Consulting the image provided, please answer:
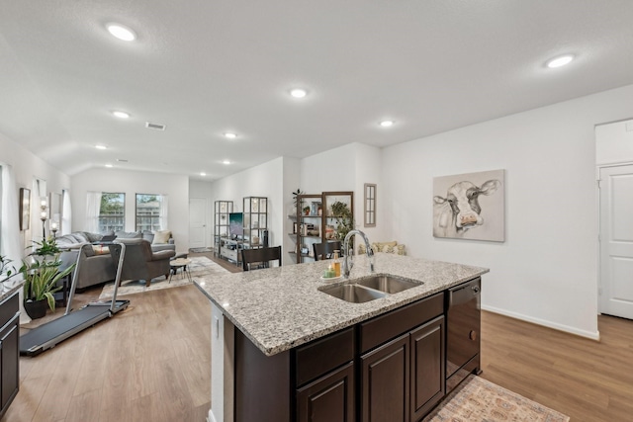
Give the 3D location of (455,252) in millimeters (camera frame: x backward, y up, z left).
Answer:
(-3910, -615, -2057)

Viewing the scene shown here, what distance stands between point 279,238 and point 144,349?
347cm

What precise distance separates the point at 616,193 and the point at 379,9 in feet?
13.5

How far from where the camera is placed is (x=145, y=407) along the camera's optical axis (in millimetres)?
1925

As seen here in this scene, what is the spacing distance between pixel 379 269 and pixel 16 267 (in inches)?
189

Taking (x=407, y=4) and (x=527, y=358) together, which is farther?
(x=527, y=358)

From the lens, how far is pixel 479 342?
7.27 ft

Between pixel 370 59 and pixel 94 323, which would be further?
pixel 94 323

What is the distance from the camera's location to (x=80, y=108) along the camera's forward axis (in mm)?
3125

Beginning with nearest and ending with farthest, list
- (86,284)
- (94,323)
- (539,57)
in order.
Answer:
(539,57) < (94,323) < (86,284)

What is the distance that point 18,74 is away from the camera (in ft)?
7.68

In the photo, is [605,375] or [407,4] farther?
[605,375]

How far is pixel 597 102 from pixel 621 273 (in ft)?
7.57

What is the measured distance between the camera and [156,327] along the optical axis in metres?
3.26

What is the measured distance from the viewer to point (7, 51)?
2.01 m

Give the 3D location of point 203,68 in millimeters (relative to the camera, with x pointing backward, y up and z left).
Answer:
(-2281, 1230, 978)

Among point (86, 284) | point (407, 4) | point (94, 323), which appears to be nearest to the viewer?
point (407, 4)

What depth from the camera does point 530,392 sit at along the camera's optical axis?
6.68 feet

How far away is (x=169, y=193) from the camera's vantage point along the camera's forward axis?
8.55 m

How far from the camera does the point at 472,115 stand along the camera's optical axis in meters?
3.36

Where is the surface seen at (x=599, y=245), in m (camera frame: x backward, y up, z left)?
(-3.62, -0.47, -3.88)

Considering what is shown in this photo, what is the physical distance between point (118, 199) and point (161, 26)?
7922 mm

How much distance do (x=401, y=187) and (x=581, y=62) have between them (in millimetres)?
2647
